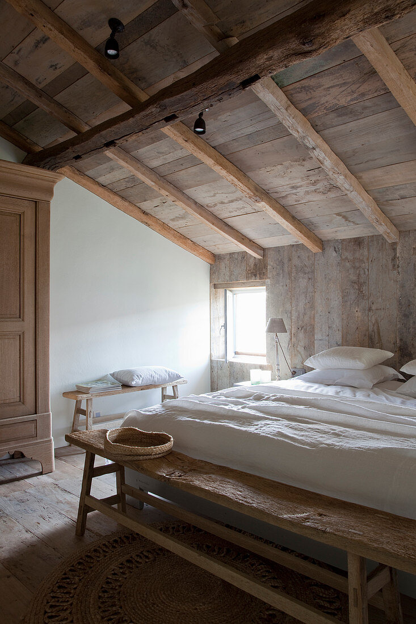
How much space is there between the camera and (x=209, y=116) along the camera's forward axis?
283 centimetres

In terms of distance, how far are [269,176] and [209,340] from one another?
2.32m

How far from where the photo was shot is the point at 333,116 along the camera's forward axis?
260cm

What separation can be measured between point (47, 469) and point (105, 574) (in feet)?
4.73

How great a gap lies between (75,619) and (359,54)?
2754 millimetres

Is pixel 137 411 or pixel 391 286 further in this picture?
pixel 391 286

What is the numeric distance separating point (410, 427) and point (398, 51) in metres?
1.77

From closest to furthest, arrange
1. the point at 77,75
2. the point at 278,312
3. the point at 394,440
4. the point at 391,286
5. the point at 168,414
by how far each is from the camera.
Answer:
the point at 394,440
the point at 168,414
the point at 77,75
the point at 391,286
the point at 278,312

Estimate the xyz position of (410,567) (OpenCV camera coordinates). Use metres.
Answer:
(0.52, 0.66, 1.12)

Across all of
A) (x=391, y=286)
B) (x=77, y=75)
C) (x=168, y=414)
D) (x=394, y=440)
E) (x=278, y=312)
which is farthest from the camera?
(x=278, y=312)

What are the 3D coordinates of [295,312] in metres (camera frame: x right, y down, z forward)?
(0.86, 0.00, 4.29)

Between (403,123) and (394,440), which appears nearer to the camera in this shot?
(394,440)

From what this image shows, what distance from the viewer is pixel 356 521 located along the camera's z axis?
1.36m

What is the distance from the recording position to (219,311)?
510 cm

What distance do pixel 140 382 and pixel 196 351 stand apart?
1.22 m

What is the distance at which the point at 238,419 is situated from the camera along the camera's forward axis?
2127mm

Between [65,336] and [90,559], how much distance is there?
7.06 feet

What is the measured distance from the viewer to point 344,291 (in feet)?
12.9

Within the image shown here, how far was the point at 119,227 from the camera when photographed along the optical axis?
13.8 ft

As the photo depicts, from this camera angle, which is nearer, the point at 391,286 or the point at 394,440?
the point at 394,440

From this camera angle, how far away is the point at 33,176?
3.06 m

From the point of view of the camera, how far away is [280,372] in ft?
14.5

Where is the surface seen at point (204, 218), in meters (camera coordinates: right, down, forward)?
(-0.03, -0.86, 4.04)
